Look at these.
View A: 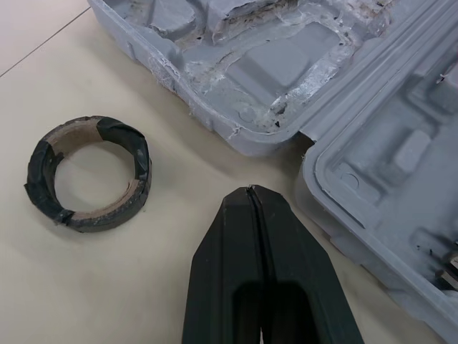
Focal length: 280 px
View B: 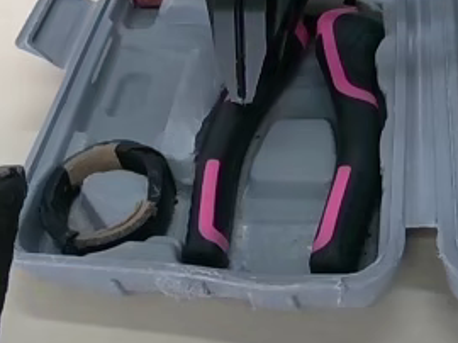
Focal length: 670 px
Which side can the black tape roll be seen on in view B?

Left.

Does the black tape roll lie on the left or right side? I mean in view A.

Left.

